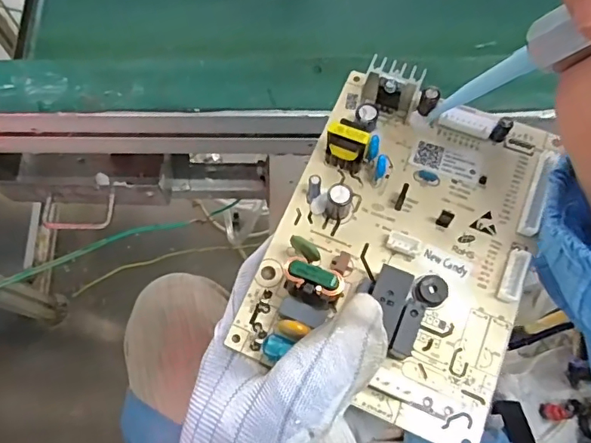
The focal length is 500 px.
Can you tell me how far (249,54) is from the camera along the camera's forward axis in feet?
1.179

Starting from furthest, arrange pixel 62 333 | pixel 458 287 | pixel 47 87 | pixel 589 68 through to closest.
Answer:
pixel 62 333, pixel 47 87, pixel 458 287, pixel 589 68

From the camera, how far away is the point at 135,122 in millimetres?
352

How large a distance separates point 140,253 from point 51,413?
629 mm

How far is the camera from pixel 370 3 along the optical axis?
15.26 inches

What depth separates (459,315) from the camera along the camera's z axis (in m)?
0.201

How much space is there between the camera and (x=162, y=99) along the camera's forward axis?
0.346 metres

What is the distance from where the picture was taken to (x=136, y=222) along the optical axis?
106.8 cm

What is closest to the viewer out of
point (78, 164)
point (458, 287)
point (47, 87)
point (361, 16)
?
point (458, 287)

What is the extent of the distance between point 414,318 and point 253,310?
2.47 inches

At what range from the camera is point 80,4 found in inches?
14.88

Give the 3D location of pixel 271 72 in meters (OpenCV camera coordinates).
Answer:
(-0.017, -0.106, 0.356)

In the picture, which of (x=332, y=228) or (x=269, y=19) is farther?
(x=269, y=19)

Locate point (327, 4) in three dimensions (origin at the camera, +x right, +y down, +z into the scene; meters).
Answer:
(0.024, -0.164, 0.382)

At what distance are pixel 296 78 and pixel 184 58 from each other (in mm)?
82

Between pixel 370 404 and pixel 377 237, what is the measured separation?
2.60 inches

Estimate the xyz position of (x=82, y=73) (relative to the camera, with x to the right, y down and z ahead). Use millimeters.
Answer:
(-150, -104, 349)

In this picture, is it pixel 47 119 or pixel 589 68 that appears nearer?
pixel 589 68

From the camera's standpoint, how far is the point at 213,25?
1.209 ft

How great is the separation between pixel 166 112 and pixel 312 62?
10.9 centimetres

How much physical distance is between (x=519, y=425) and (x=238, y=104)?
43.4cm

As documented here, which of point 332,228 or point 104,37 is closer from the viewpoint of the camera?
point 332,228

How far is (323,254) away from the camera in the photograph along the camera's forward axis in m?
0.211
